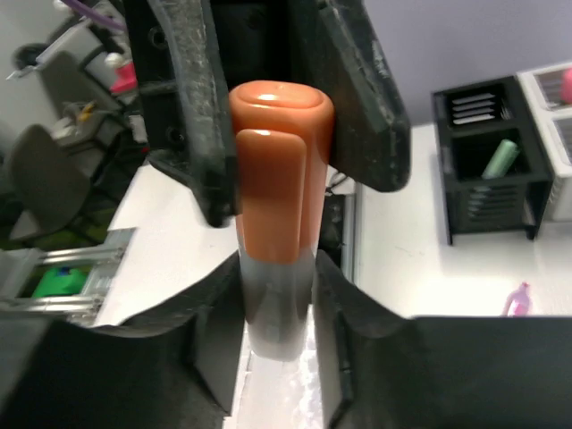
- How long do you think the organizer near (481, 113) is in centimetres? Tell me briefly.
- Around 20.7 centimetres long.
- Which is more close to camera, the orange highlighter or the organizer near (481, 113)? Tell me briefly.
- I'd say the orange highlighter.
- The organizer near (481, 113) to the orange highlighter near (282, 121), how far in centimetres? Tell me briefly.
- I get 54.1 centimetres.
